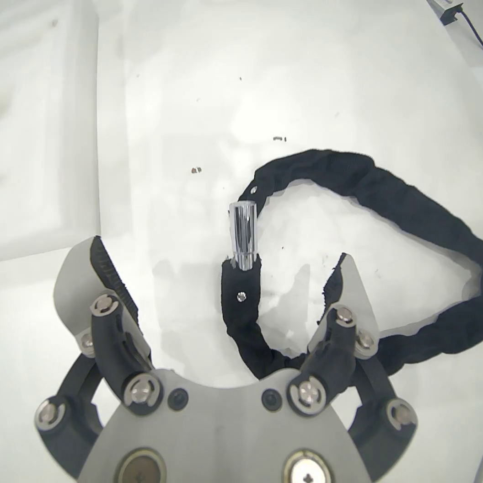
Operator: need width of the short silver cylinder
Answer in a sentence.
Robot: It's about 1.7 cm across.
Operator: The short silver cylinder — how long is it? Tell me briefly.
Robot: Roughly 4.8 cm.
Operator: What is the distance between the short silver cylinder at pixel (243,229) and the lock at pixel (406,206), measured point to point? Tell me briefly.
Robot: ~12.5 cm
